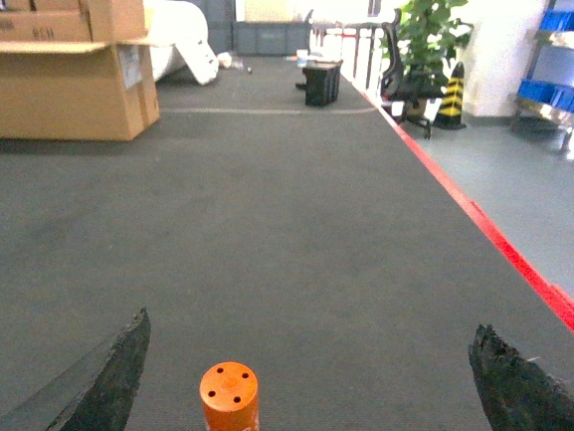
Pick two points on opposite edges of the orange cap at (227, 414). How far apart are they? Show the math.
Actual size ≈ 4.4 cm
Edges: (204, 415), (259, 413)
Apparent size = sqrt((259 - 204)^2 + (415 - 413)^2) = 55 px
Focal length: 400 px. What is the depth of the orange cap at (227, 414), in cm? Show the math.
Depth = focal length * actual size / apparent size = 400 * 4.4 / 55 = 32.0 cm
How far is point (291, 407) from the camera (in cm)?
38.2
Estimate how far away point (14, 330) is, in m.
0.474
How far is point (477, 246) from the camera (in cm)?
64.4
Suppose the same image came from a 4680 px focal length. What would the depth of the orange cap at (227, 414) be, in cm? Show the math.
Depth = focal length * actual size / apparent size = 4680 * 4.4 / 55 = 374.4 cm
